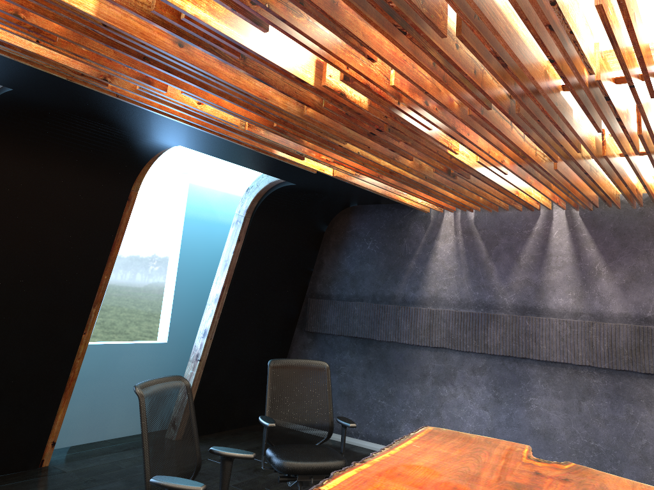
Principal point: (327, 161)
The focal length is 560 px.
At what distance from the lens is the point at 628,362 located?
5574 mm

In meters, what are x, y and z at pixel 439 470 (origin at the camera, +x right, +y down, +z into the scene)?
(0.67, 1.85, 3.34)

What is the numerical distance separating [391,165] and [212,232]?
379 centimetres

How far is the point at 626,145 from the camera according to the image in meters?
3.92

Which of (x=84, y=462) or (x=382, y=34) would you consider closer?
(x=382, y=34)

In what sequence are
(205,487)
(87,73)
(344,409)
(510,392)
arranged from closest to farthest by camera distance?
(205,487) < (87,73) < (510,392) < (344,409)

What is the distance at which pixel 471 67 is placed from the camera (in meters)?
2.89

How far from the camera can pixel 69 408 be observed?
19.9 feet

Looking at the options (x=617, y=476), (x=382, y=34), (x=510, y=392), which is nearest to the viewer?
(x=382, y=34)

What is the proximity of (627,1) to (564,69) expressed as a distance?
0.63m

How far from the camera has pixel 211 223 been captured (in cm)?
793

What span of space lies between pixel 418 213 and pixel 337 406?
108 inches

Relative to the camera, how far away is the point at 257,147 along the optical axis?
4.60 m

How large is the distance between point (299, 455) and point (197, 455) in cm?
116

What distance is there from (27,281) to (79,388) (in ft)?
6.45

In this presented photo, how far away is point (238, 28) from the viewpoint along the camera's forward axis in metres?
2.68

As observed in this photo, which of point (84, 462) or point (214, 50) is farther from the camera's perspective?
point (84, 462)

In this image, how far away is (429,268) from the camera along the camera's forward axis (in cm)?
704

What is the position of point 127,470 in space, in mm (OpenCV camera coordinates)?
(-1919, 2978, 5384)

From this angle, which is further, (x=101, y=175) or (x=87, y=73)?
(x=101, y=175)

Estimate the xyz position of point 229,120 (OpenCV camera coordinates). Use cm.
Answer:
(-69, -28, 396)

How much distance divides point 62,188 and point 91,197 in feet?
0.96

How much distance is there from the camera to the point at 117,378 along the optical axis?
21.5 feet
